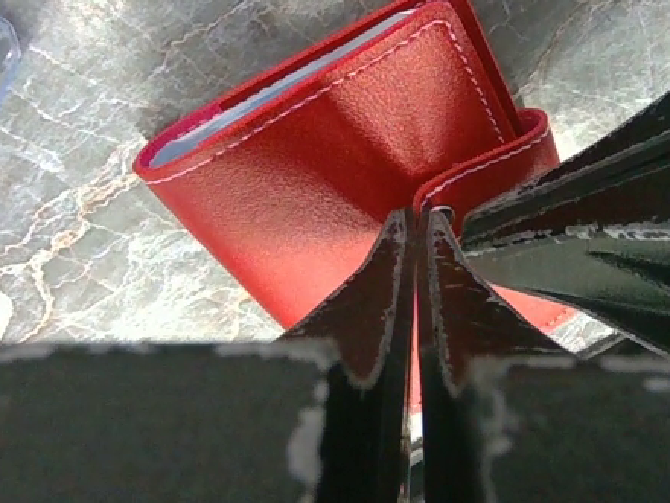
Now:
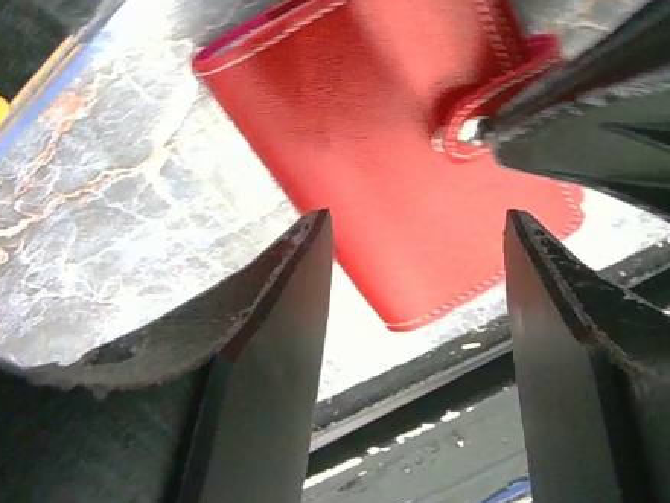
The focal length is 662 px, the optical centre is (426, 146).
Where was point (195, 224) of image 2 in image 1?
hidden
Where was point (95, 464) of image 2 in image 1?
on the gripper
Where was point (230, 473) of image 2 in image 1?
on the gripper
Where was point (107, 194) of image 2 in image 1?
out of view
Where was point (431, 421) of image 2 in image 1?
out of view
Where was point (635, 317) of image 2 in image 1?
on the gripper
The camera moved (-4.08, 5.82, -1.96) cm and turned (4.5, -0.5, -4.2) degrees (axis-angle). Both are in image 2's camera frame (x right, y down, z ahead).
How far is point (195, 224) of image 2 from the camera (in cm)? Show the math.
Match in image 1: hidden, so can't triangulate
Estimated depth ≈ 19.3 cm
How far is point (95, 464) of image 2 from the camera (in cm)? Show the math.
Match in image 1: it moves with the camera, so can't triangulate
Estimated depth ≈ 4.8 cm
